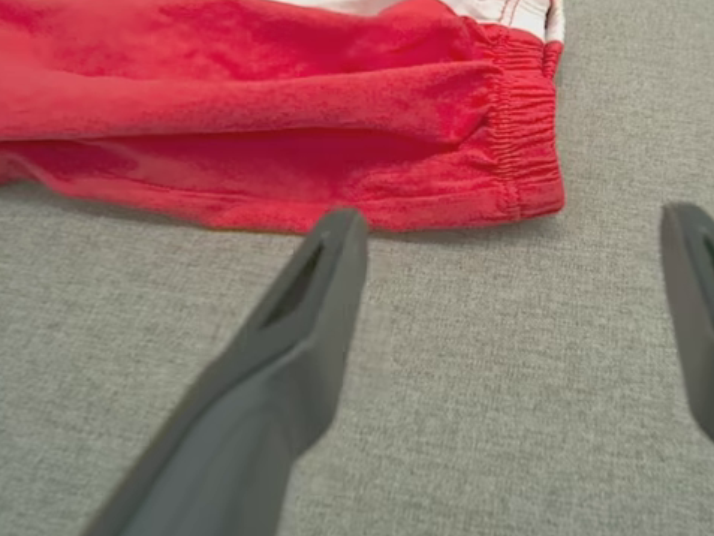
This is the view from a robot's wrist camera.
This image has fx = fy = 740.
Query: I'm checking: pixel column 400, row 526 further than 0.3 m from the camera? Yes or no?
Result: No
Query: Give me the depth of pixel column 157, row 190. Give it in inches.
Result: 9.7 in
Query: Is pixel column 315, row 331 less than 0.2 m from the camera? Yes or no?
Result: Yes
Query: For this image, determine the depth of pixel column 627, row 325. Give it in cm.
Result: 20.8 cm
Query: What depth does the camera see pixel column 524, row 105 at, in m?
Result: 0.218 m
